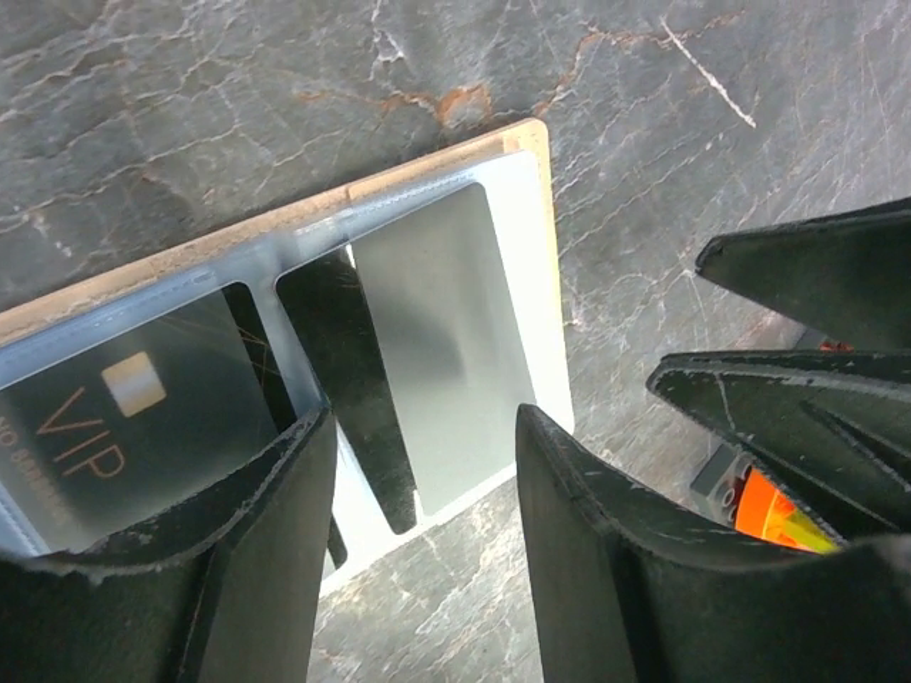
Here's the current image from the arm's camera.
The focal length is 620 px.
Operator: In image terms, is the black VIP card seen at [108, 434] left of the end effector?
Robot: yes
